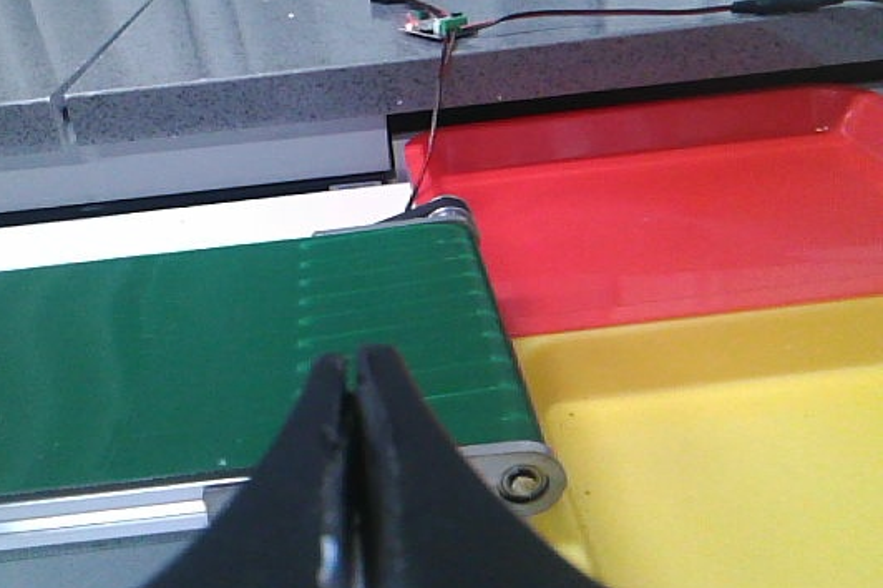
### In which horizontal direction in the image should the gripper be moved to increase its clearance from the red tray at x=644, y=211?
Left

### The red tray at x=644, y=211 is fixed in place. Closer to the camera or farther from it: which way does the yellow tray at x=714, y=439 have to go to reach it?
Farther

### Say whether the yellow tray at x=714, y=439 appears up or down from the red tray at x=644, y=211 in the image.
Down

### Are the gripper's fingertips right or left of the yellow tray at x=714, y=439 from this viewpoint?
Left

